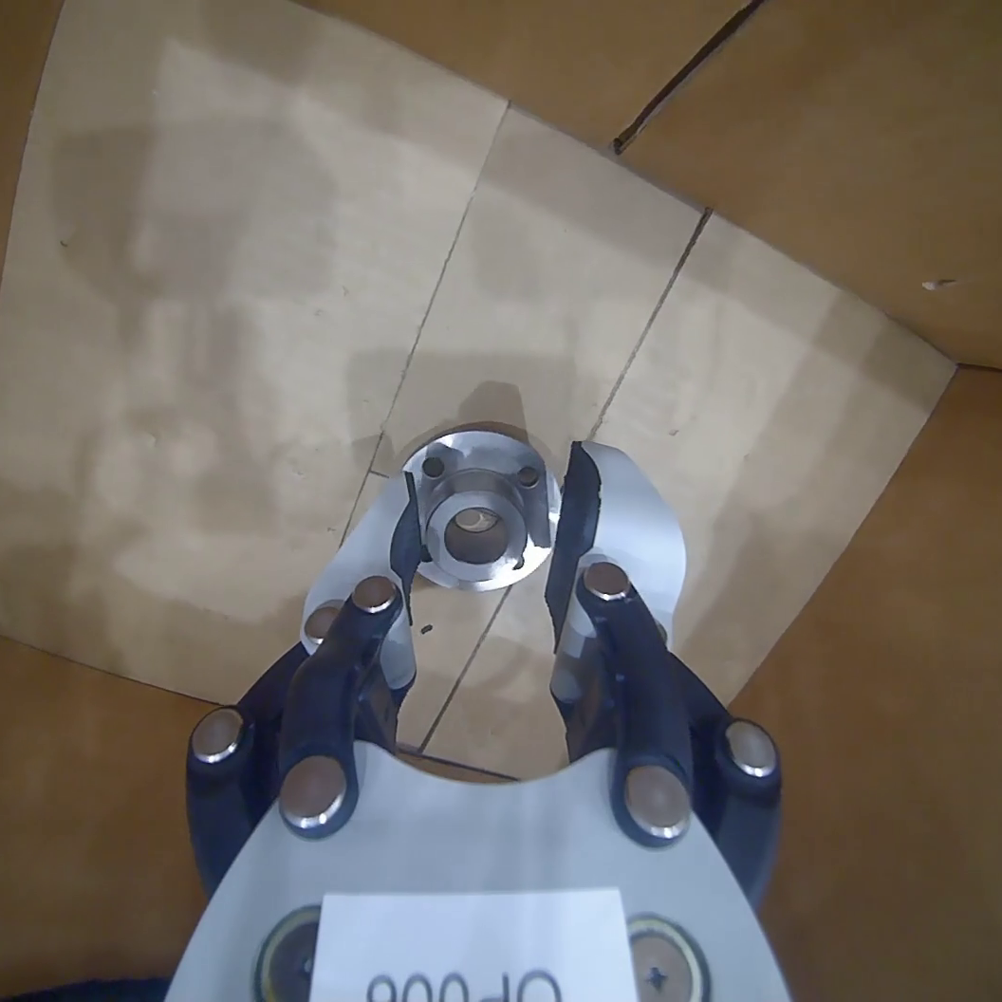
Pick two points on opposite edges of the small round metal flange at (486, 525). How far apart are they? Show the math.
Physical size ≈ 4.8 cm
Edge pixels: (472, 429), (496, 588)
Size in pixels = √((496 − 472)² + (588 − 429)²) = 161 px
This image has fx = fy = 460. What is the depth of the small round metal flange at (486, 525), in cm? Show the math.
Depth = focal length × physical size / size in pixels = 460 × 4.8 / 161 = 13.7 cm
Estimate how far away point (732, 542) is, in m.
0.161
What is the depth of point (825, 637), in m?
0.163
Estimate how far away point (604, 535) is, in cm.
9.5
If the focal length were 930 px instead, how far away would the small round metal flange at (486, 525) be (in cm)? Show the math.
Depth = focal length × physical size / size in pixels = 930 × 4.8 / 161 = 27.7 cm
